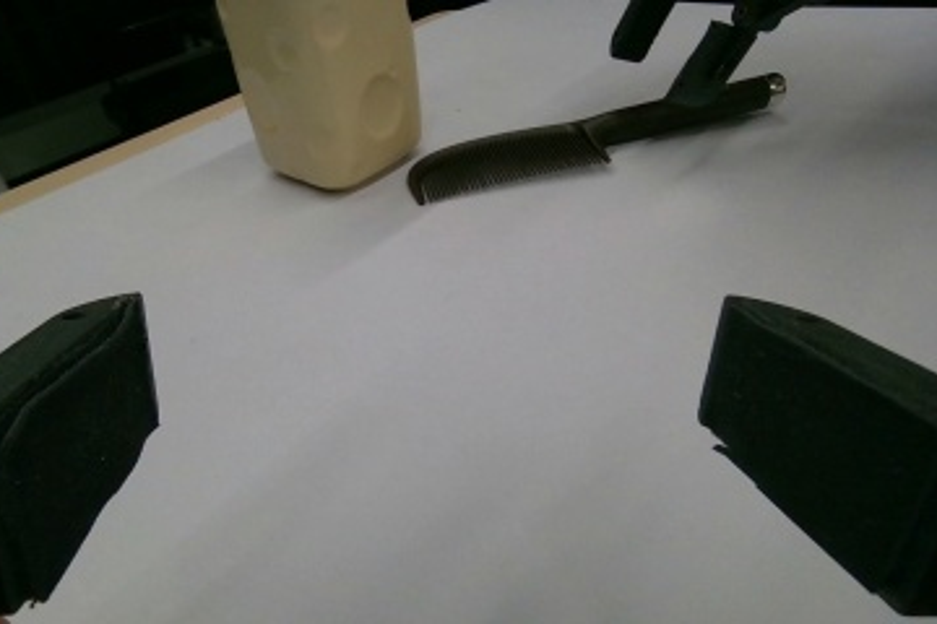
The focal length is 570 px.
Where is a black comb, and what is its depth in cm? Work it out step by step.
Pixel: (493, 162)
Endpoints: (410, 180), (776, 97)
Size in the image = √((776 - 410)² + (180 - 97)²) = 375 px
Real size ≈ 22.0 cm
Depth = focal length × real size / size in the image = 570 × 22.0 / 375 = 33.4 cm
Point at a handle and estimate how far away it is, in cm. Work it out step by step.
Pixel: (638, 123)
Endpoints: (589, 134), (784, 88)
Size in the image = √((784 - 589)² + (134 - 88)²) = 200 px
Real size ≈ 12.1 cm
Depth = focal length × real size / size in the image = 570 × 12.1 / 200 = 34.5 cm
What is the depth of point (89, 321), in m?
0.080
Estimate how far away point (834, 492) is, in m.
0.071
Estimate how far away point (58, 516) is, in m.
0.070
